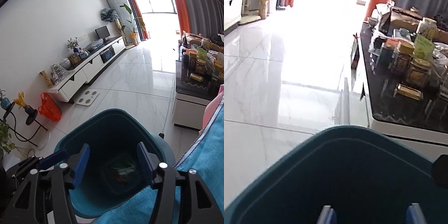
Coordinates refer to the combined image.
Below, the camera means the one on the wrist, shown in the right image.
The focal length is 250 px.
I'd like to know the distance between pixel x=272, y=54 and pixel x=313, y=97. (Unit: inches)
Roughly 30.0 in

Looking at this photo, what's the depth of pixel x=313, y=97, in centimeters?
Roughly 161.5 cm

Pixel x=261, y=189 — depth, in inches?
Roughly 6.5 in

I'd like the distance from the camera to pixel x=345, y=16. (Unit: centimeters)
Roughly 374.8 cm

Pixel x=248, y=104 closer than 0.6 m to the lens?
Nope

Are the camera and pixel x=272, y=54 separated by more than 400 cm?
Nope

